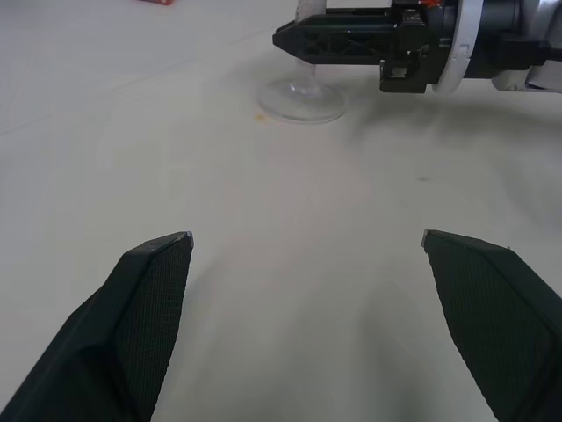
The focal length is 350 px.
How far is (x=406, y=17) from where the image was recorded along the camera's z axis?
18.9 cm

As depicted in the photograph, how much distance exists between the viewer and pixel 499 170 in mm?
217

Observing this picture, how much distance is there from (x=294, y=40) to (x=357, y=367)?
17.8 centimetres

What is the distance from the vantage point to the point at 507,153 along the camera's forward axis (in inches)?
9.08

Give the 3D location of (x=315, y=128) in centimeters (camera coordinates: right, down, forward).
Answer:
(2.4, -5.6, 24.1)

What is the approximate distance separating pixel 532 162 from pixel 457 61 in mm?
90

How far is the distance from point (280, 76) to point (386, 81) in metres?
0.107

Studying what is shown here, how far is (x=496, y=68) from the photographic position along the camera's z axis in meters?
0.199

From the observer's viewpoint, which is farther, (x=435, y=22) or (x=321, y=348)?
(x=435, y=22)

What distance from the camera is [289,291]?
0.469ft

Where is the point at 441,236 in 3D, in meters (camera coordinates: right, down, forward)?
(0.044, 0.007, 0.096)

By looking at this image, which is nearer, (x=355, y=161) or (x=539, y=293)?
(x=539, y=293)

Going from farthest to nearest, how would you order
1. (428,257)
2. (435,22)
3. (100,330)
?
(435,22) → (428,257) → (100,330)

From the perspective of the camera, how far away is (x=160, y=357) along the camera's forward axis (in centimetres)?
7.6

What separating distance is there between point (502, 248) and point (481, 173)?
156mm

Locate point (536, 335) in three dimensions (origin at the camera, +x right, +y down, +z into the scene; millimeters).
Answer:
(45, 22, 61)

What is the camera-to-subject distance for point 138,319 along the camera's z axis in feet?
0.217

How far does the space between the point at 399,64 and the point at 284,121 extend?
3.23 inches

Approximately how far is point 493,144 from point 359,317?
174 millimetres

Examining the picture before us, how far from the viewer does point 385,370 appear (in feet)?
0.405

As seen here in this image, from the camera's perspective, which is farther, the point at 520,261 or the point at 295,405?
the point at 295,405

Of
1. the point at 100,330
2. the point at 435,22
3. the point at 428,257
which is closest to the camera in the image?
the point at 100,330

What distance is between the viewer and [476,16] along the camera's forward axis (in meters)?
0.181
